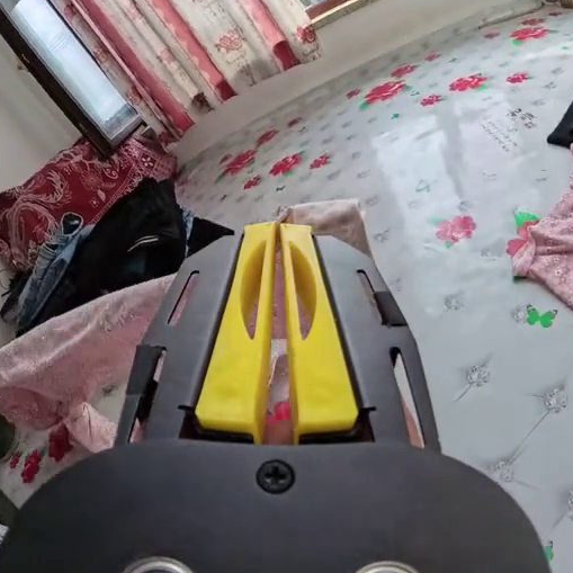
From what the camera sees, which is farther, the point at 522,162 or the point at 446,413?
the point at 522,162

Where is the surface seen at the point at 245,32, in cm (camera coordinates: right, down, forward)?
(-19.2, -129.2, 126.7)

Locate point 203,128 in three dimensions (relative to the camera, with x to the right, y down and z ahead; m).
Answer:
(-0.524, -0.985, 1.777)

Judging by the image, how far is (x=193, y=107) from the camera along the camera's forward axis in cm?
161.5

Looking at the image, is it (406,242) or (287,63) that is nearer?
(406,242)

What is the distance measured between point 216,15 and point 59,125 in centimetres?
157.6

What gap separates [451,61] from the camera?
3.495 ft

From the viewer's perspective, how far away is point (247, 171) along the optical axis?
139.5 cm

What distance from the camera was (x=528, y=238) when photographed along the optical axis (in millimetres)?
496

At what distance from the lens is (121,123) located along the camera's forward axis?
1.74 meters

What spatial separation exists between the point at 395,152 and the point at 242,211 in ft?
1.96

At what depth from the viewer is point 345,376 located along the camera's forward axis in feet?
0.23

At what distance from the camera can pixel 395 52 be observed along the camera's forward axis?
132.9 centimetres

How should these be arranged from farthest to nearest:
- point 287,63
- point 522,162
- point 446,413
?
point 287,63
point 522,162
point 446,413

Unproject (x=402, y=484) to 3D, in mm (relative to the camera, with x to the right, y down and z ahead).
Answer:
(20, 35, 49)

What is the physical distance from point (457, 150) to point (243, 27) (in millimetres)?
1277

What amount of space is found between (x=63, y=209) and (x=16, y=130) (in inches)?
39.70

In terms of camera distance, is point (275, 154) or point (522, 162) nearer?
point (522, 162)

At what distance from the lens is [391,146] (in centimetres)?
91.6

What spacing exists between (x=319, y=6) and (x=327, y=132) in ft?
2.93

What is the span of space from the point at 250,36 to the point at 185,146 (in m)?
0.86

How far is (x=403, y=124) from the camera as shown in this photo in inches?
37.72

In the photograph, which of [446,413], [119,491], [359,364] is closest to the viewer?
[119,491]
